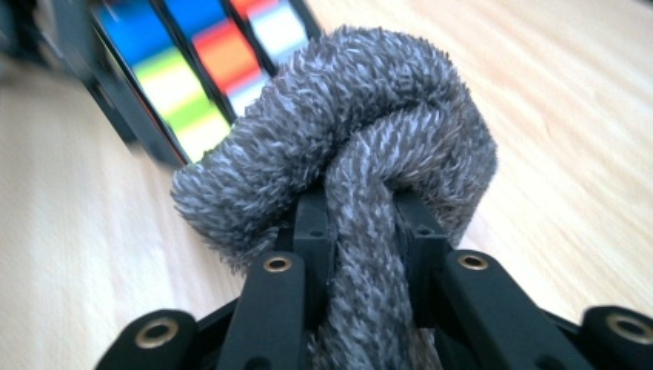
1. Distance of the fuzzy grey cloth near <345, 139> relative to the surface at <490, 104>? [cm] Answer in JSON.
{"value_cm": 21.0}
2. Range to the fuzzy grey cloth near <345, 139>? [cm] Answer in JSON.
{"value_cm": 9.1}
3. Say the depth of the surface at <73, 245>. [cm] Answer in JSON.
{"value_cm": 17.8}
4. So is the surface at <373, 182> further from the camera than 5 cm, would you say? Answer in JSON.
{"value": true}
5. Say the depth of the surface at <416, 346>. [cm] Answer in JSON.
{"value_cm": 7.5}
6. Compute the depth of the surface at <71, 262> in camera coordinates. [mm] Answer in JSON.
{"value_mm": 173}
